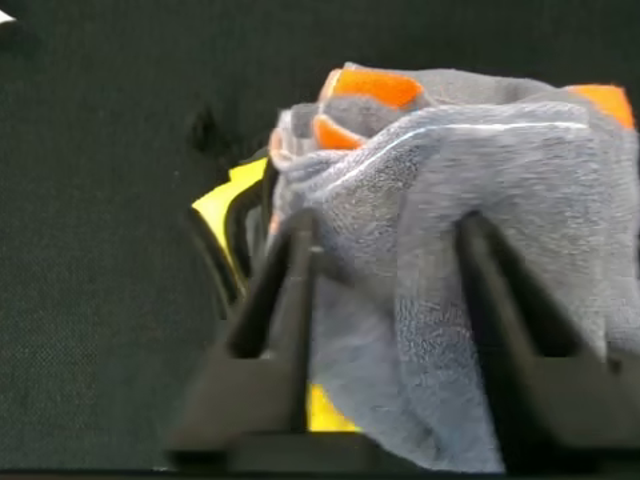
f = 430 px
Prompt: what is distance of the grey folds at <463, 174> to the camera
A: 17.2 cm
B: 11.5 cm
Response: B

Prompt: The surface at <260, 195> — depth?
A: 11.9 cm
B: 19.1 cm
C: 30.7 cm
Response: B

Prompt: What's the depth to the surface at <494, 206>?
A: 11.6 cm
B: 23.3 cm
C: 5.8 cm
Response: A

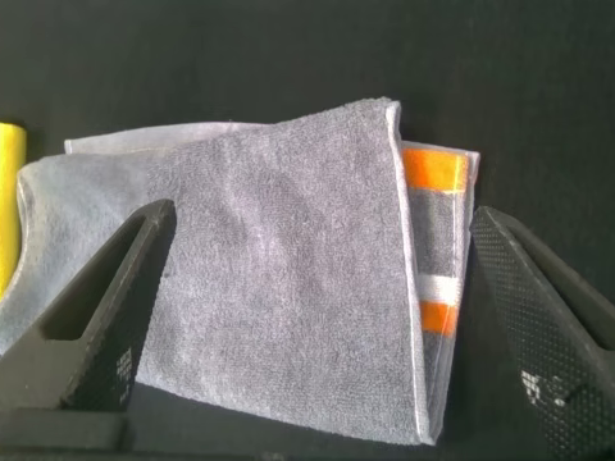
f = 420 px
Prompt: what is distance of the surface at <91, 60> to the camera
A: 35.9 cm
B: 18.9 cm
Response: A

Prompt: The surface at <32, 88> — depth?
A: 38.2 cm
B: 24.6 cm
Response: A

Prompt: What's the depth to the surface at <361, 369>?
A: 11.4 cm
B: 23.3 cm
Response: B

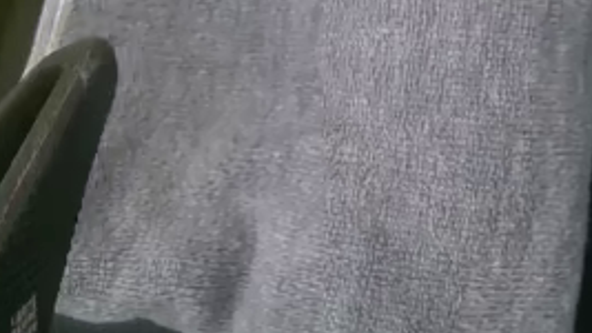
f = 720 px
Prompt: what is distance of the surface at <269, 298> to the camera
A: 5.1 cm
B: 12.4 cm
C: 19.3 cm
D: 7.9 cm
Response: C

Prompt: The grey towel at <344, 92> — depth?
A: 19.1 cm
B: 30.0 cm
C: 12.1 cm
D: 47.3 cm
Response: A

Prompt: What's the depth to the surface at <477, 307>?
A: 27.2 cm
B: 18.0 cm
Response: B

